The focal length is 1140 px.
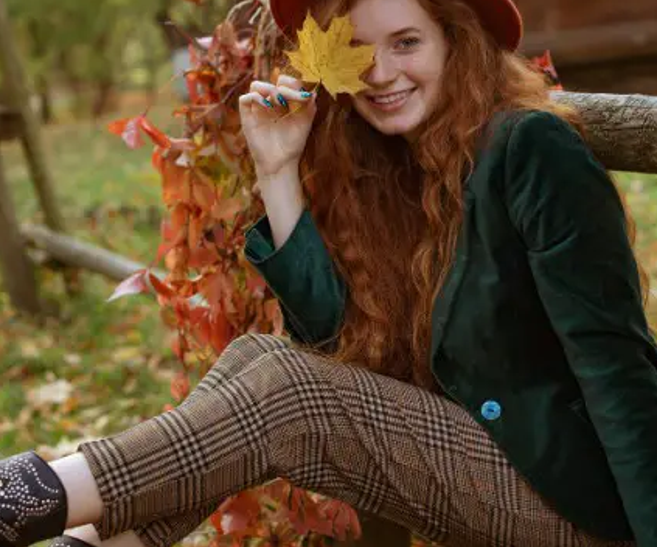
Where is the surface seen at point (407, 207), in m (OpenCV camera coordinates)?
(0.16, -0.14, 2.37)

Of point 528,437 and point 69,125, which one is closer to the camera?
point 528,437

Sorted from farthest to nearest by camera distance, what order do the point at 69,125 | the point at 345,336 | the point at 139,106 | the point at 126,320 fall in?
the point at 139,106
the point at 69,125
the point at 126,320
the point at 345,336

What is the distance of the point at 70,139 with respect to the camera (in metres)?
19.6

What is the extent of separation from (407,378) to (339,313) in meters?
0.20

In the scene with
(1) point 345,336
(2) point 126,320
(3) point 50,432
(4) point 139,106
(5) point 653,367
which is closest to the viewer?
(5) point 653,367

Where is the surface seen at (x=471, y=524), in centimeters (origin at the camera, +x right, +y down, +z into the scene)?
(26, 46, 210)

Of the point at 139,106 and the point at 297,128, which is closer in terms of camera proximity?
the point at 297,128

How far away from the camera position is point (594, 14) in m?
8.14

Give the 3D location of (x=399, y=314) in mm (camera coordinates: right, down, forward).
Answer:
(142, 82, 2288)

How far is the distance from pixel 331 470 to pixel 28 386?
3.15m

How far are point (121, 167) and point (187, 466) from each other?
11822 mm

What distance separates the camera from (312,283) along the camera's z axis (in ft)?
7.42

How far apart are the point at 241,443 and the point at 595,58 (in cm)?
636

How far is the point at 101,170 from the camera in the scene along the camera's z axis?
44.5 ft

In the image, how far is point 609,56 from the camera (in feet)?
25.5

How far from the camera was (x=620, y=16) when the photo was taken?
8.07 metres

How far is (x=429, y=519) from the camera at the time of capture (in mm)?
2136

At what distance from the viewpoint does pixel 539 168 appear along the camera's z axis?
6.56 feet

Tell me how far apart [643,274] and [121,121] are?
3.94ft

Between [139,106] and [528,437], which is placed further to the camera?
[139,106]

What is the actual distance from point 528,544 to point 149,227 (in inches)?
264

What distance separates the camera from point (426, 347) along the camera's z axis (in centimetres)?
224
